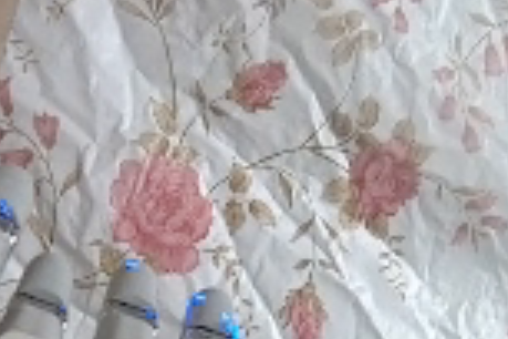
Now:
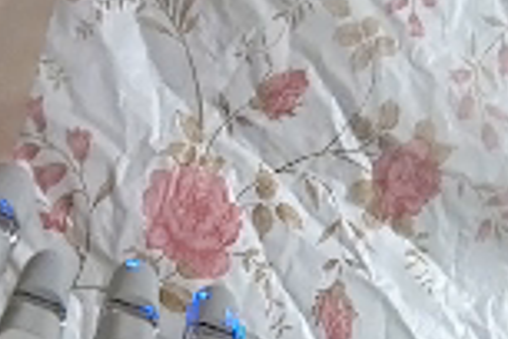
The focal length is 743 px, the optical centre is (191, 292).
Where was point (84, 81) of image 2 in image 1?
[55, 64]
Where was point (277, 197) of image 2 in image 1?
[250, 193]
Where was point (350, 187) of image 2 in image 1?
[326, 185]
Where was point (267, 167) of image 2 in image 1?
[241, 161]
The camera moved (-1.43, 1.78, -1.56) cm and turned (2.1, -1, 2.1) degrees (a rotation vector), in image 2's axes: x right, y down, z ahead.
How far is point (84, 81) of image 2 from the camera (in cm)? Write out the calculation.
In image 1: (55, 64)
Lens distortion: small, but non-square pixels can throw off triangulation
Depth by eye ~ 56.0 cm
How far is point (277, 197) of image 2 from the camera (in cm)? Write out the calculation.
In image 1: (250, 193)
Lens distortion: small, but non-square pixels can throw off triangulation
Depth by eye ~ 58.1 cm
